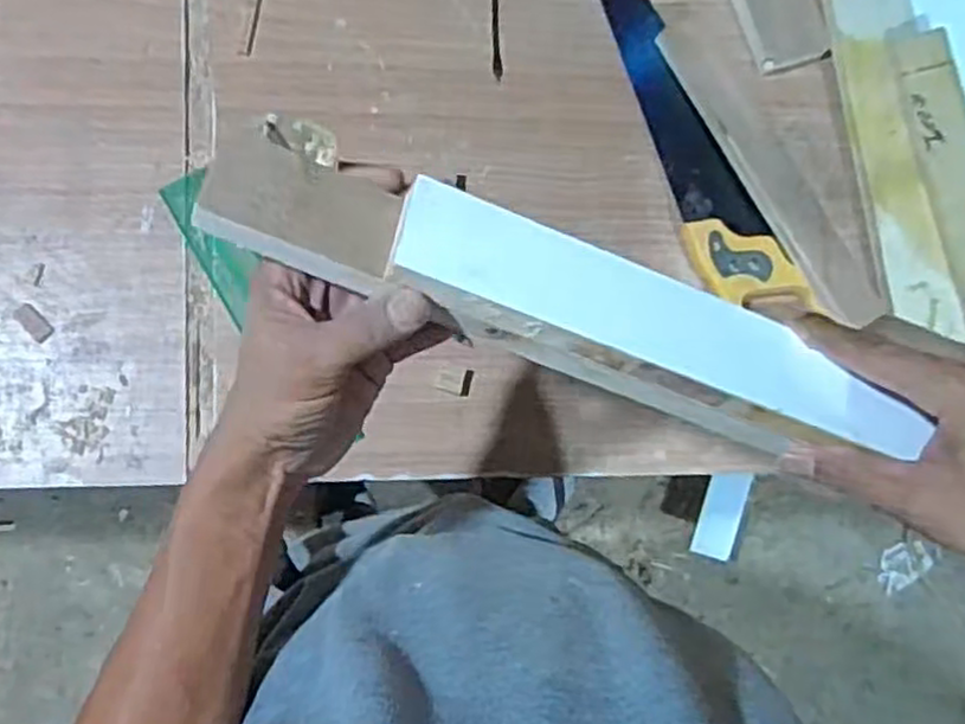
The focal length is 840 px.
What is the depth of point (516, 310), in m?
0.360
